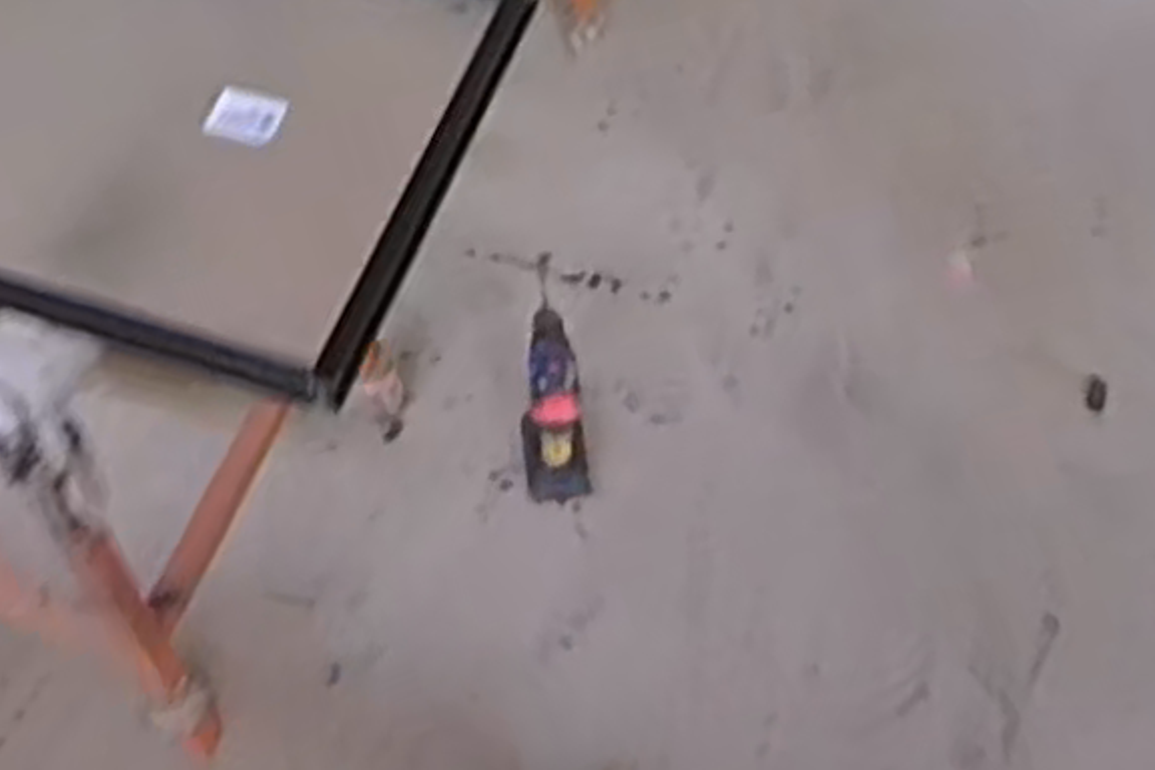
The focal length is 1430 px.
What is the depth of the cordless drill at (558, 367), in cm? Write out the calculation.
Endpoints: (542, 257), (567, 501)
Actual size ≈ 29.5 cm
Size in pixels = √((567 - 542)² + (501 - 257)²) = 245 px
Depth = focal length · actual size / size in pixels = 1430 · 29.5 / 245 = 172.2 cm
